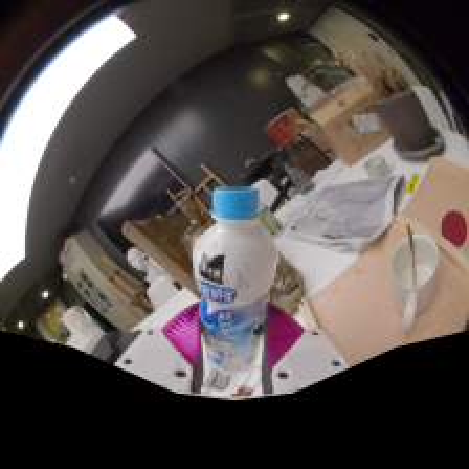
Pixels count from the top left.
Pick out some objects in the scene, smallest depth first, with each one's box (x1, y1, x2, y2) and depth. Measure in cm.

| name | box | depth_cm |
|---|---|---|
| small glass jar | [364, 155, 392, 178] | 38.4 |
| newspaper | [287, 176, 402, 251] | 42.0 |
| cardboard box | [308, 84, 392, 165] | 52.9 |
| cardboard box | [264, 109, 335, 159] | 163.7 |
| red box | [264, 109, 308, 149] | 164.6 |
| wall-mounted television | [96, 147, 186, 255] | 220.5 |

